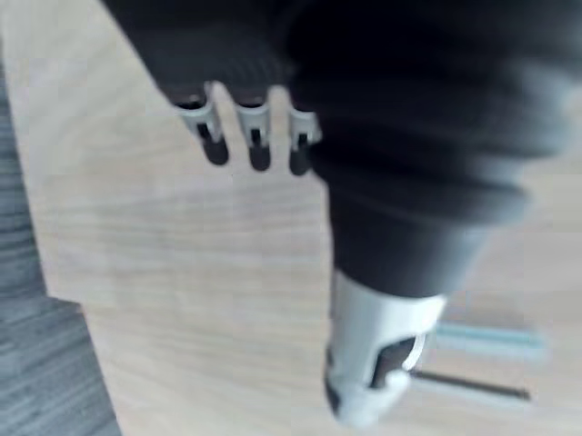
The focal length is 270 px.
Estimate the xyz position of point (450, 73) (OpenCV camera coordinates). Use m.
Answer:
(0.022, -0.021, 0.039)

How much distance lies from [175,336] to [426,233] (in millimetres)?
448

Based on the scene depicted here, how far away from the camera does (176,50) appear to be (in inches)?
2.59

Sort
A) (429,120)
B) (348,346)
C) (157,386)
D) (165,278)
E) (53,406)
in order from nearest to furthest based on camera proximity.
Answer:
(429,120), (348,346), (165,278), (157,386), (53,406)

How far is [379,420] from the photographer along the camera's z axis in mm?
246

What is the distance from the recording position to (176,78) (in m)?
0.078

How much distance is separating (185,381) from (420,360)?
1.216 feet

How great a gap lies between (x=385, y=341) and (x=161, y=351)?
1.581ft

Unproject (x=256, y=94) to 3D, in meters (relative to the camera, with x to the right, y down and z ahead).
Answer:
(-0.016, -0.049, 0.105)

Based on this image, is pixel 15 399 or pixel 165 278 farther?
pixel 15 399

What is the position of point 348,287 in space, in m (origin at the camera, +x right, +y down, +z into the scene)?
(0.011, 0.014, 0.060)

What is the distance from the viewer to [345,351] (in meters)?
0.067

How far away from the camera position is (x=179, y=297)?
0.384 m

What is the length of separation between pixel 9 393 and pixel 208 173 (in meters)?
0.573

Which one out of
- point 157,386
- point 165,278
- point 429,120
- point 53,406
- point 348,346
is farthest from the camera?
point 53,406

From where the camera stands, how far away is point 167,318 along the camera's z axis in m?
0.408

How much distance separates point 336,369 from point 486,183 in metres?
0.060

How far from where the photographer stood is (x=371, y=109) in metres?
0.046

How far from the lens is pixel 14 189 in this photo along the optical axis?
20.13 inches

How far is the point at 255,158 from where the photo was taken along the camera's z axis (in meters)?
0.178

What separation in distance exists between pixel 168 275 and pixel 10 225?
37.6 centimetres

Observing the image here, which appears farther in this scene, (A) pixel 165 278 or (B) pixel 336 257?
(A) pixel 165 278

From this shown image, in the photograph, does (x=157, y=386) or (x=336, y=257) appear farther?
(x=157, y=386)
